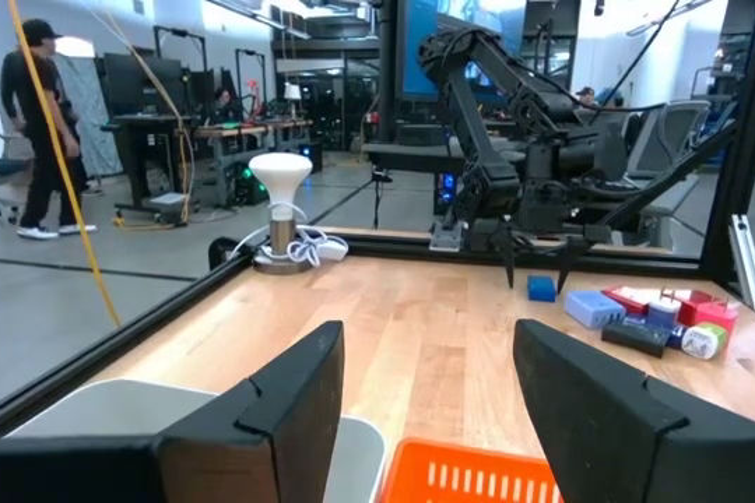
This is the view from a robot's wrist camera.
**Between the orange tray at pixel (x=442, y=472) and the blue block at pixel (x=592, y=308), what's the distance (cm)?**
35.8

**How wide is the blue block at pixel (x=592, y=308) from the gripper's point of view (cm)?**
5.8

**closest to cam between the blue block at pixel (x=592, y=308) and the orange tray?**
orange tray

